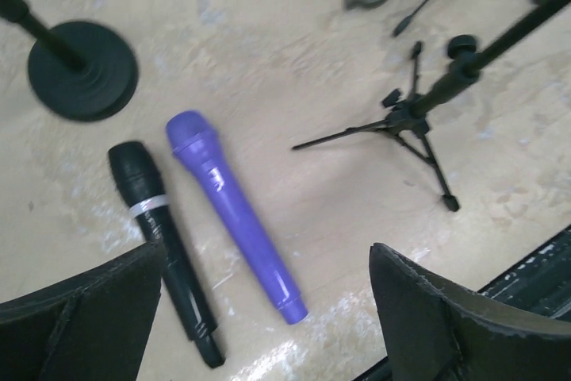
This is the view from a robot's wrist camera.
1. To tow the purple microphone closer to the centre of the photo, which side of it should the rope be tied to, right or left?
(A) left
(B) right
(B) right
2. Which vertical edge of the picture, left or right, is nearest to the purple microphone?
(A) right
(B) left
(B) left
